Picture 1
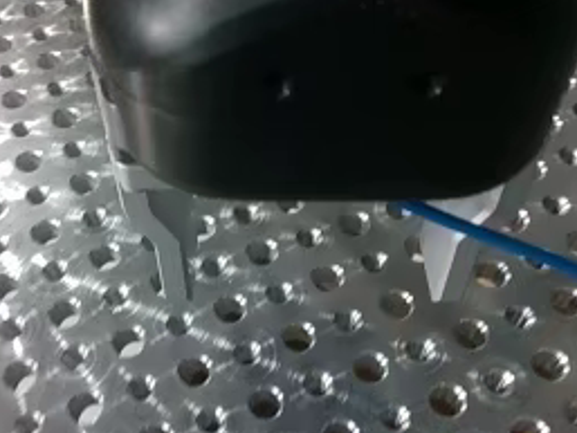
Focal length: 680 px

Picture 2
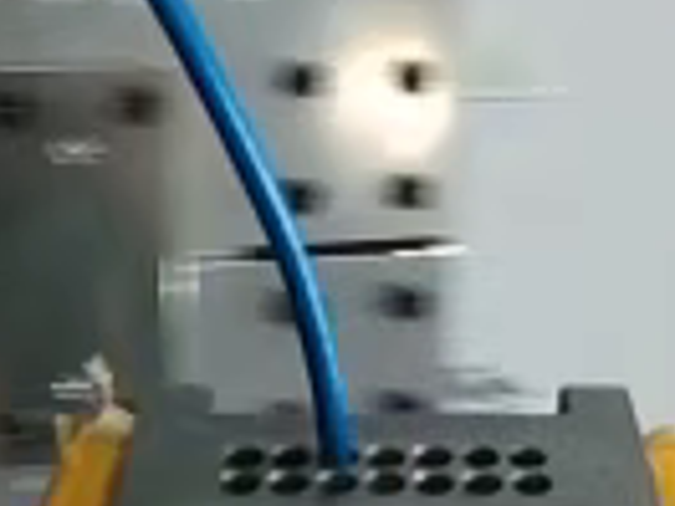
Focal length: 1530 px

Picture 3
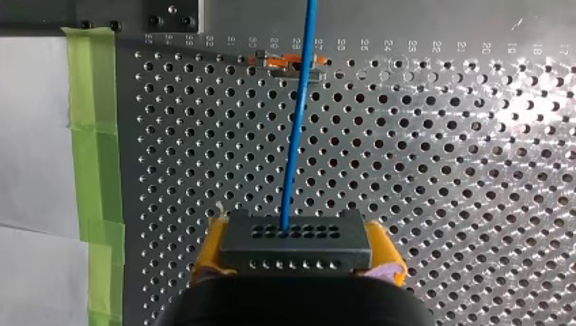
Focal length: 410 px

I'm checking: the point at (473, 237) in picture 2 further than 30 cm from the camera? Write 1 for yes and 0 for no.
1
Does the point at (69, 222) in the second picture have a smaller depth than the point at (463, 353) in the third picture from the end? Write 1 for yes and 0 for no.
0
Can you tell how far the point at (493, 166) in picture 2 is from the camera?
42.8 cm
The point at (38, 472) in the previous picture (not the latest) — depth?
39.0 cm
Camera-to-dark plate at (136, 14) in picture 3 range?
38.1 cm
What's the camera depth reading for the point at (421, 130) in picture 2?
40.4 cm
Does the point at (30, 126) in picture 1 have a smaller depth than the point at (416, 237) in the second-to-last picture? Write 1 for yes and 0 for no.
1
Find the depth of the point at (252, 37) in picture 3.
36.9 cm
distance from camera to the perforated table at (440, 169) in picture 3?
36.7 cm
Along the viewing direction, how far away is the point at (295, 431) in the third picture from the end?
16.4 cm
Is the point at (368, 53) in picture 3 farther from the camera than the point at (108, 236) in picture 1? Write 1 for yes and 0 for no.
1
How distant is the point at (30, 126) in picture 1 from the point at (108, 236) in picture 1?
5.3 cm
